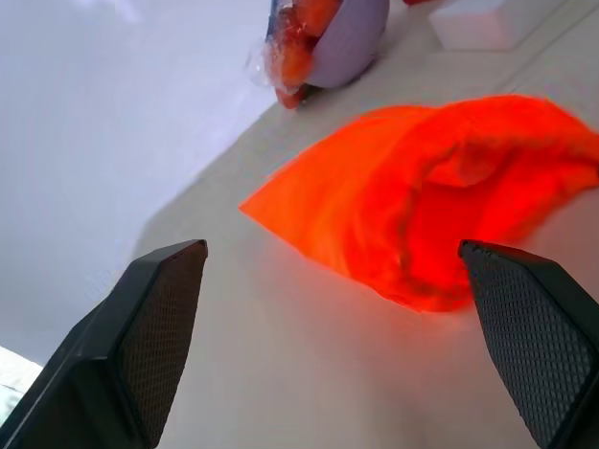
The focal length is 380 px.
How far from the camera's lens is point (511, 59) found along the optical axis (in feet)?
0.84

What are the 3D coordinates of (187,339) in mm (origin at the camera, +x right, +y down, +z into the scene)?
(-25, 26, 85)

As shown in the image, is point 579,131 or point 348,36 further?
point 348,36

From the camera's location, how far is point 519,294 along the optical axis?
0.08 metres

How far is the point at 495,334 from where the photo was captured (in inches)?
3.41

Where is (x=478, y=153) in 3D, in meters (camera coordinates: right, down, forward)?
(0.067, -0.026, 0.141)

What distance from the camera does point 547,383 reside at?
0.07 meters

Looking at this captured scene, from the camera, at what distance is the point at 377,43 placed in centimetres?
40.7

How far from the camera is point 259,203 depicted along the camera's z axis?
28.5cm

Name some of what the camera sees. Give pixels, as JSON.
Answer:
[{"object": "pouch", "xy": [434, 205]}]

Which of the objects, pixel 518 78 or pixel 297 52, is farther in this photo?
pixel 297 52

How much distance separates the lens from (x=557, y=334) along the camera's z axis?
0.07 meters

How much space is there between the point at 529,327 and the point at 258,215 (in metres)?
0.22

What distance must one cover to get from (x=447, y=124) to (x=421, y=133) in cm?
1.1

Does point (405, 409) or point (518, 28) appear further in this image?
point (518, 28)

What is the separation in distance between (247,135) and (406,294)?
48.0cm

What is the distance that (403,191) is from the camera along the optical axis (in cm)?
13.5
